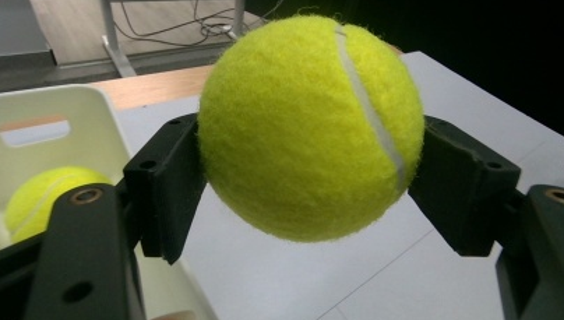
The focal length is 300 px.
The actual distance between pixel 437,210 and pixel 471,262 is close to 261 millimetres.
Of pixel 443,35 and pixel 399,282, the shallower in depth is pixel 399,282.
In camera coordinates, pixel 10,116 has a depth of 211 millimetres.
The depth of pixel 265,281 is 241 millimetres.
The Euclidean distance from pixel 490,197 to pixel 10,116 measures 280 millimetres.
Looking through the camera, pixel 471,262 is about 294 millimetres away.
From the lens, pixel 437,210 is about 91 millimetres away.
